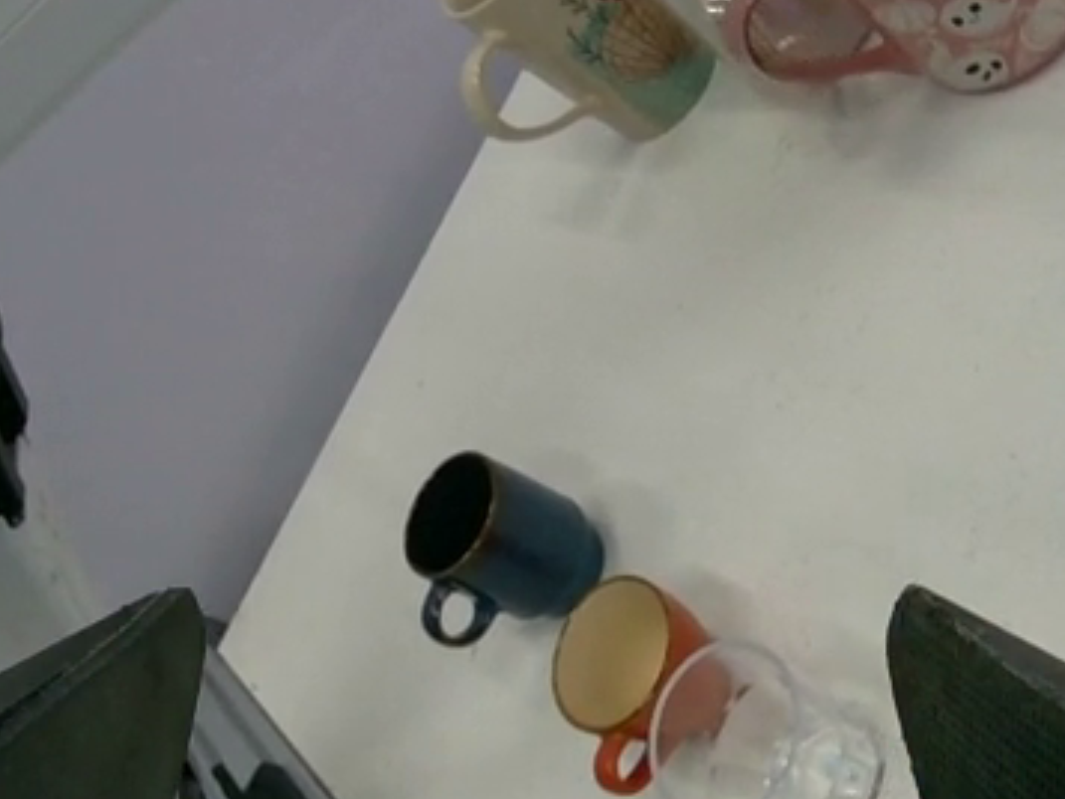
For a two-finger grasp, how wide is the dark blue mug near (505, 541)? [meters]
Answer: Probably around 0.086m.
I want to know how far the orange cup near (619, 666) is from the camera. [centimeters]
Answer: Maybe 46.2cm.
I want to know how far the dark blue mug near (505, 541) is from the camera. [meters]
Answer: Roughly 0.524m from the viewpoint.
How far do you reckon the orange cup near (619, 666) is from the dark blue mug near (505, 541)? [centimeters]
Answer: That's roughly 8.9cm.
